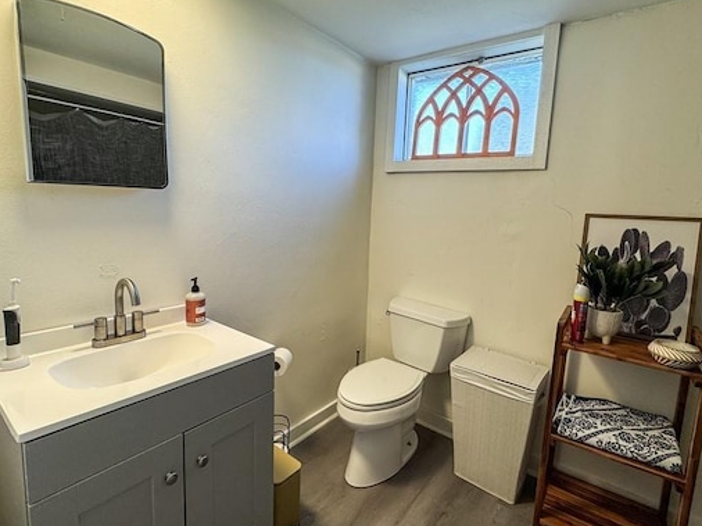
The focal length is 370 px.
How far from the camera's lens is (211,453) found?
117 cm

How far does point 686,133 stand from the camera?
1347 mm

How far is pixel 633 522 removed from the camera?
1.45m

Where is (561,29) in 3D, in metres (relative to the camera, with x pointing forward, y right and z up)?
(1.57, 0.95, 1.05)

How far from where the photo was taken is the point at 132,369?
4.39 feet

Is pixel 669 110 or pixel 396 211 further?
pixel 396 211

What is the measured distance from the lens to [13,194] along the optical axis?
44.5 inches

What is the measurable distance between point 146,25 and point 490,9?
52.5 inches

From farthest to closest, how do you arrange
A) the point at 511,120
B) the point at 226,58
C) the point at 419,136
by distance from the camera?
1. the point at 419,136
2. the point at 511,120
3. the point at 226,58

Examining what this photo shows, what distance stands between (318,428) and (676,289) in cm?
191

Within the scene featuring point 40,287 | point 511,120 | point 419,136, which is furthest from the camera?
point 419,136

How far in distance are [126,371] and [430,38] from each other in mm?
1950

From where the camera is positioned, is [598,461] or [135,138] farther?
[598,461]

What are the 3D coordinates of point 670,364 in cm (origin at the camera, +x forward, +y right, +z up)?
(118, 109, -34)

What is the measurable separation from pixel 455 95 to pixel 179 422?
6.51 feet

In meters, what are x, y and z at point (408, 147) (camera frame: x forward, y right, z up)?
(2.21, 0.36, 0.71)

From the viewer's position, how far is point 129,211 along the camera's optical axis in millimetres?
1361

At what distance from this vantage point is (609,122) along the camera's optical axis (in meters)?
1.50

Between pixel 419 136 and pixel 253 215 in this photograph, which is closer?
pixel 253 215

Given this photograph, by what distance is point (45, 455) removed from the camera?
2.82 ft

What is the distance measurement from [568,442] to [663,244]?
0.88m

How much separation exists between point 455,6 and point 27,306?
1.89 meters

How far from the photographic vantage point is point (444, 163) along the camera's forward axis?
6.42 feet
